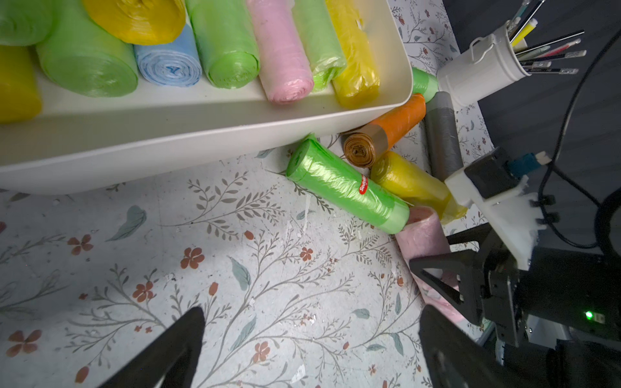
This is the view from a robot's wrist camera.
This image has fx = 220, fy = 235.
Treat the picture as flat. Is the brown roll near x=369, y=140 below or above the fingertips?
Above
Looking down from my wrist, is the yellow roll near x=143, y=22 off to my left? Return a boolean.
True
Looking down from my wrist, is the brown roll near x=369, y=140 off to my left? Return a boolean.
False
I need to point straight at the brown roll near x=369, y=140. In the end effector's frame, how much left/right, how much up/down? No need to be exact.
Right by 7 centimetres and up by 3 centimetres
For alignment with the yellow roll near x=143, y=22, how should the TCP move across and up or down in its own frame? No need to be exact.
Left by 10 centimetres and up by 12 centimetres
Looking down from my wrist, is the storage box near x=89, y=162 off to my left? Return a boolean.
True
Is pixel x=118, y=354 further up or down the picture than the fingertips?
Down
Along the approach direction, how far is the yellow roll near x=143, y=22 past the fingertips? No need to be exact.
Approximately 10 centimetres
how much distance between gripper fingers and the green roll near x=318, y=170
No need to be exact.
Approximately 13 centimetres
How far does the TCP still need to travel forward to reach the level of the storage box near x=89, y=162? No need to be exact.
Approximately 4 centimetres
